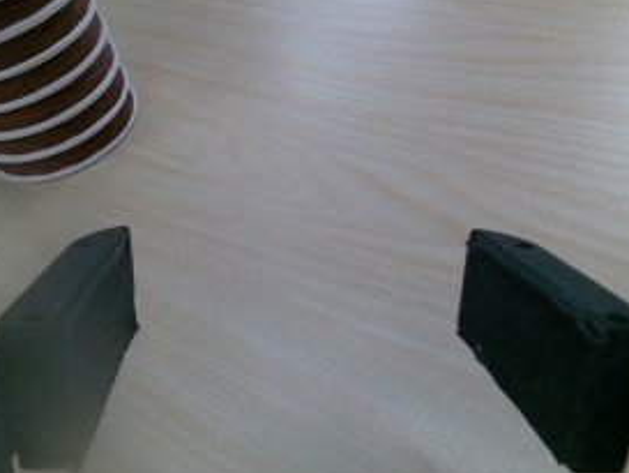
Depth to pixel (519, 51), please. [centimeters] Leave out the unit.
26.2
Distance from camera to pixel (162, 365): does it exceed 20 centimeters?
No
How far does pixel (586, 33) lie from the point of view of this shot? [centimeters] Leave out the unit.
26.6
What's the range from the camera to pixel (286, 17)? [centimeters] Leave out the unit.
30.7
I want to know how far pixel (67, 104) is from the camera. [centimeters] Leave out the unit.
21.5
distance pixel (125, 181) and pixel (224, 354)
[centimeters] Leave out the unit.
10.7
